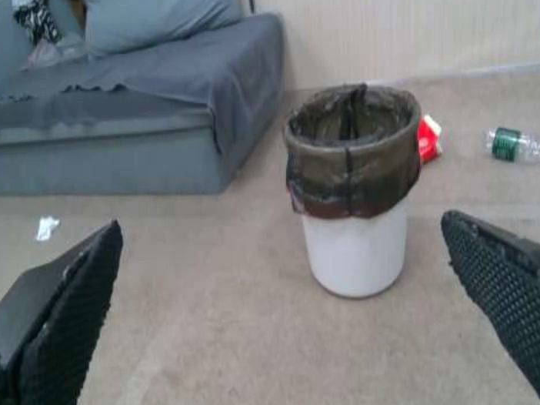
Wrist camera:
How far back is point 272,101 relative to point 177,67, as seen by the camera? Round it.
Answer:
35cm
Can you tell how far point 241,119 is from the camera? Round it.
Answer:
112cm
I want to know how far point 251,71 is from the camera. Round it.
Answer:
123cm
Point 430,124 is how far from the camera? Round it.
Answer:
112cm
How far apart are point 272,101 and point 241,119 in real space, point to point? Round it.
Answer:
38cm
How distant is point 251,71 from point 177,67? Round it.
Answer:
25cm
